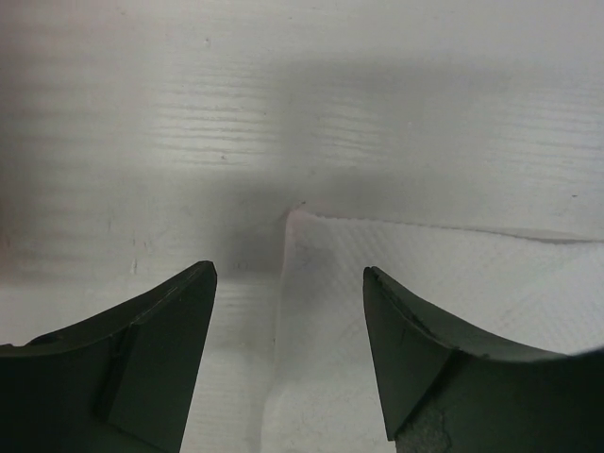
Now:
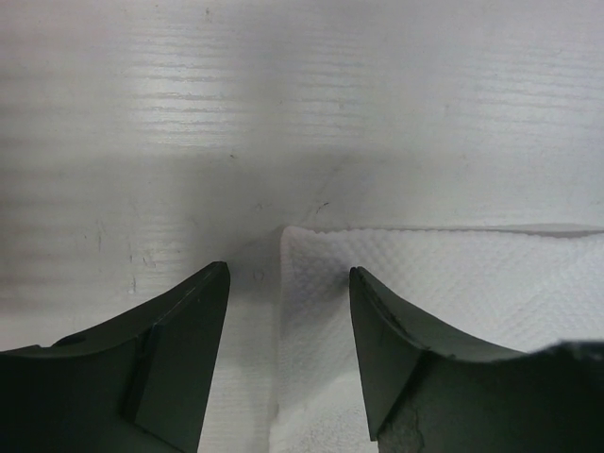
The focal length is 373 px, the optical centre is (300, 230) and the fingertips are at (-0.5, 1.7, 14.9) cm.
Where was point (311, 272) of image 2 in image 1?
[312, 252]
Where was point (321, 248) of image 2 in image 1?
[322, 231]
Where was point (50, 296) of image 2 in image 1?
[61, 271]
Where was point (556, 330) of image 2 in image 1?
[543, 332]
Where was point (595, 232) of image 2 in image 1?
[582, 241]
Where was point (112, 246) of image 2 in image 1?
[118, 232]
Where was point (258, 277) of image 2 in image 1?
[258, 259]
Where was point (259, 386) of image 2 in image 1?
[254, 362]
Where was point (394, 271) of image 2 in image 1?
[388, 258]
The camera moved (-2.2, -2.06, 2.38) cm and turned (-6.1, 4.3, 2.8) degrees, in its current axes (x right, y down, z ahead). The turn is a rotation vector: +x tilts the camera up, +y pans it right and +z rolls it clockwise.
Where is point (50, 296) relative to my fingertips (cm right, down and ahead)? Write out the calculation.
In image 1: (61, 271)
Lens distortion: small
With the camera's turn undone = (61, 271) rotated by (6.1, -4.3, -2.8) degrees = (23, 245)
Shift in y = 245 - 296 = -51 px
Pixels from centre = 245 - 230 = 15 px
Depth = (focal length × move down - pixels from centre × move ahead) / shift = (373 × (-2.06) - 15 × 2.38) / (-51) = (-768.38 - 35.7) / (-51) = -804.08 / (-51) = 15.8 cm
Right of the camera = (x - centre x) × depth / focal length = (50 - 300) × 15.8 / 373 = -10.6 cm
Down from the camera = (y - centre y) × depth / focal length = (296 - 230) × 15.8 / 373 = 2.8 cm
Offset = (right, down, depth) - fingertips = (-10.6, 2.8, 15.8) - (-0.5, 1.7, 14.9) = (-10.1, 1.1, 0.9) cm
Would closing now pinch that exact spot? no
